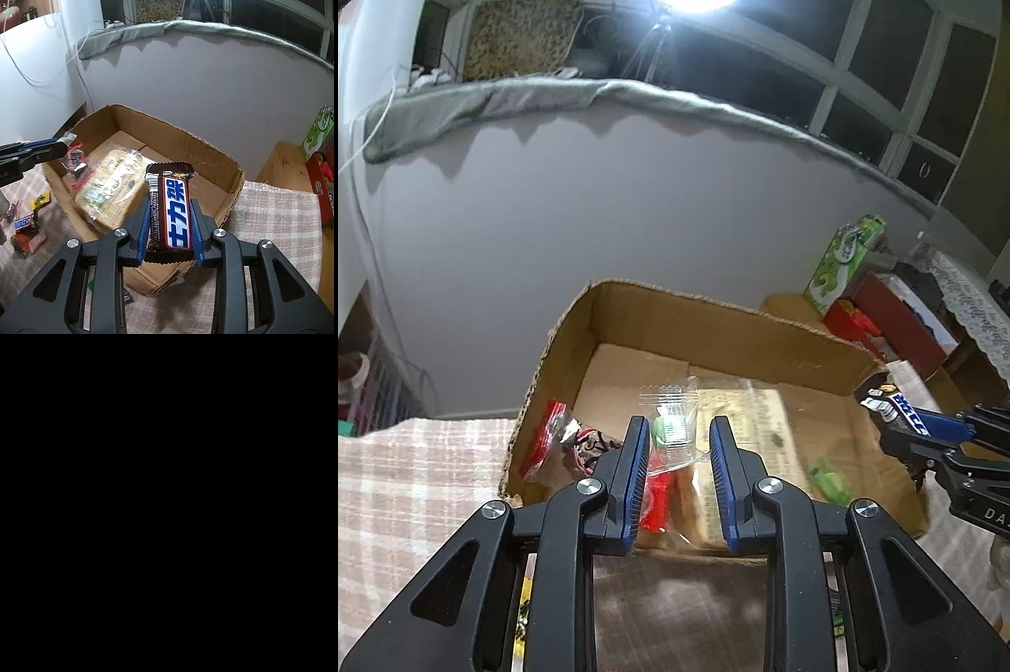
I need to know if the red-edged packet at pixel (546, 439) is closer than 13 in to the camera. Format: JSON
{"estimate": true}

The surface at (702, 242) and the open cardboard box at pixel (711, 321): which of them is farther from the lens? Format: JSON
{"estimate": "surface at (702, 242)"}

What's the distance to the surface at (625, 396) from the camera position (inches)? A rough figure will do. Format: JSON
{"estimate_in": 9}

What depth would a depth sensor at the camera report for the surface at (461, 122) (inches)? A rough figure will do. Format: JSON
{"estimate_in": 12}

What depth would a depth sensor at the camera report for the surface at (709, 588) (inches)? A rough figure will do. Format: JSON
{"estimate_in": 6}

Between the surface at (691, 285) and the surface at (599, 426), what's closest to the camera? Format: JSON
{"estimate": "surface at (599, 426)"}

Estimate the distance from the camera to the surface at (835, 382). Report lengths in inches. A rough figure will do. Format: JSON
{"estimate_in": 11}

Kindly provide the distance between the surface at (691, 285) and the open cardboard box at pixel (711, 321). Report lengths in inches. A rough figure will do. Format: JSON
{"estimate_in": 19}

